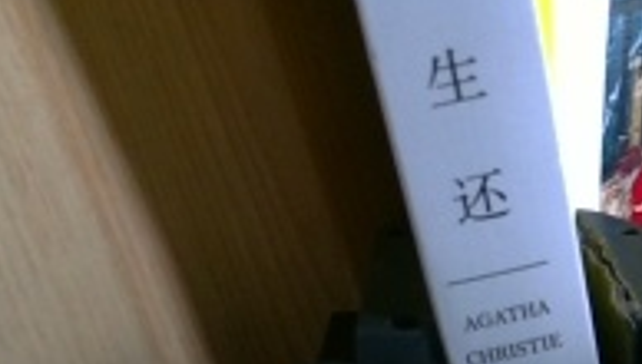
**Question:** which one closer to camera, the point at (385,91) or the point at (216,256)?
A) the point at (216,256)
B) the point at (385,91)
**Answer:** B

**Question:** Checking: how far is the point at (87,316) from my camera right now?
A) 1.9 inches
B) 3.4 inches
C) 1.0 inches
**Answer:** B

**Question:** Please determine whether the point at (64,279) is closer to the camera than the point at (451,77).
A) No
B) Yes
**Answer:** A

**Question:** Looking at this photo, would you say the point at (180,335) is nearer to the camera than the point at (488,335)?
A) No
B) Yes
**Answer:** A

